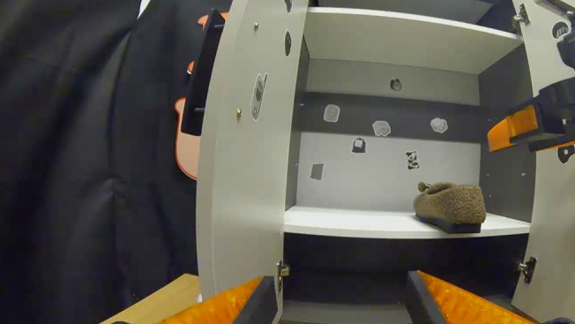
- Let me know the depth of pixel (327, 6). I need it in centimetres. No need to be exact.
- 75 centimetres.
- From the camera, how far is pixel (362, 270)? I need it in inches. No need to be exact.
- 29 inches.
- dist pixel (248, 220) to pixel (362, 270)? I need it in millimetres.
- 580 millimetres.
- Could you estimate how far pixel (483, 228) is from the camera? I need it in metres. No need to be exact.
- 0.45 metres.
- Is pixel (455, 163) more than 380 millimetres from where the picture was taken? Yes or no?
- Yes.
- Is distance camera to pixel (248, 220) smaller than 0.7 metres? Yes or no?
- Yes.
